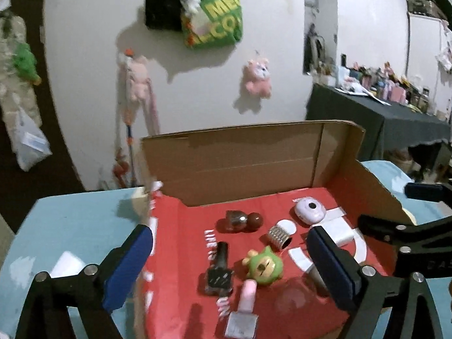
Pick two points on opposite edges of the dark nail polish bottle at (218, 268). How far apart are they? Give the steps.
True size ≈ 2.9 cm
Edge pixels: (207, 268), (232, 270)
Apparent size = √((232 - 207)² + (270 - 268)²) = 25 px
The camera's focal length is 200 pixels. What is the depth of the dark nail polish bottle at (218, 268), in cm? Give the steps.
Depth = focal length × true size / apparent size = 200 × 2.9 / 25 = 23.2 cm
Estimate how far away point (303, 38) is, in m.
1.059
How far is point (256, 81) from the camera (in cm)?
111.9
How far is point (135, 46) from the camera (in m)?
0.927
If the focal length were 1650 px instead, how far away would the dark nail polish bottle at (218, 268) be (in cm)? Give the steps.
Depth = focal length × true size / apparent size = 1650 × 2.9 / 25 = 191.4 cm
